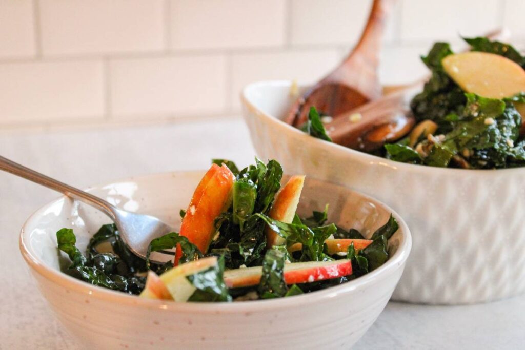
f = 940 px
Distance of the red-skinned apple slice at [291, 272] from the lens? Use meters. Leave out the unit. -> 0.387
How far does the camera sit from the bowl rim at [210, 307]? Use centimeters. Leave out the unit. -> 34.7
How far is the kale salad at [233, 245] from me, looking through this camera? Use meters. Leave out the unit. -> 0.414
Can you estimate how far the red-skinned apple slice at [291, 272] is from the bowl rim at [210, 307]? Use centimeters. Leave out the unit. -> 5.2
